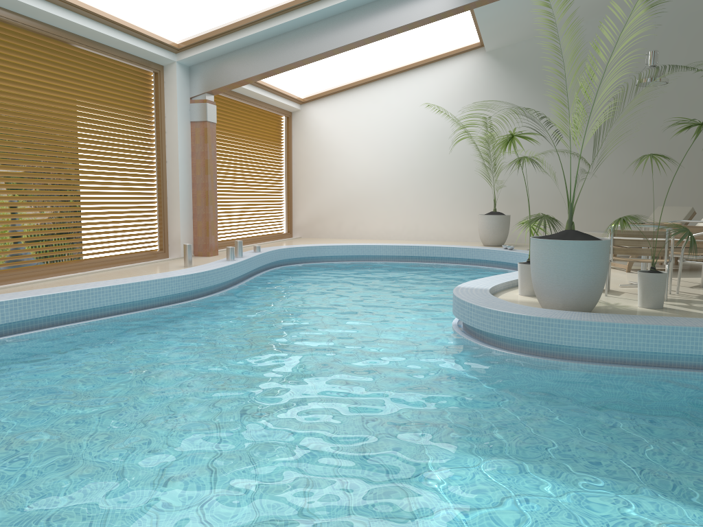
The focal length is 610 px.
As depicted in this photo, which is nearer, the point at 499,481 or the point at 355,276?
the point at 499,481

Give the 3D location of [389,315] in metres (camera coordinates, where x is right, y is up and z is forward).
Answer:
(0.40, -0.55, 6.43)

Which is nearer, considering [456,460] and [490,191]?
[456,460]

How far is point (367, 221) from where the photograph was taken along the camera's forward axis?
14337 mm

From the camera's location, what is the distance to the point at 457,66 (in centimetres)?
1341

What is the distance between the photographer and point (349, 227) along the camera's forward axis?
1447cm

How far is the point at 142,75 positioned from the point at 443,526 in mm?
8849

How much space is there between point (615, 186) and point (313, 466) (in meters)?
11.7

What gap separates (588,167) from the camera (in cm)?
1286

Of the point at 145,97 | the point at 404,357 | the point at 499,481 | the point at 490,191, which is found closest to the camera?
the point at 499,481

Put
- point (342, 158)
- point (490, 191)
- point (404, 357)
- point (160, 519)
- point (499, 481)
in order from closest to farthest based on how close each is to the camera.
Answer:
point (160, 519), point (499, 481), point (404, 357), point (490, 191), point (342, 158)

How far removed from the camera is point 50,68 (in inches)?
299

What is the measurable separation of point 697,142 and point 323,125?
796cm

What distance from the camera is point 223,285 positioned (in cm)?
823

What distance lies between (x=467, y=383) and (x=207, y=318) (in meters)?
3.11

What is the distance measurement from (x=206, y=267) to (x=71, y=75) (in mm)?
3117

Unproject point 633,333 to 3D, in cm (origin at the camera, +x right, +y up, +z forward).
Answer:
(207, -52, 446)

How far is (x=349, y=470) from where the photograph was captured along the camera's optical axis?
9.14ft

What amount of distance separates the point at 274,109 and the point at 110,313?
8.32 m

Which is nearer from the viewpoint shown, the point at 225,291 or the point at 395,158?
the point at 225,291

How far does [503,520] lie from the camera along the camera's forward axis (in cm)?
236

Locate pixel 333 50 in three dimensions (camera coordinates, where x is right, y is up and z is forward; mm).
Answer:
(-273, 3195, 9125)

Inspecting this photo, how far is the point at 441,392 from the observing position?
154 inches
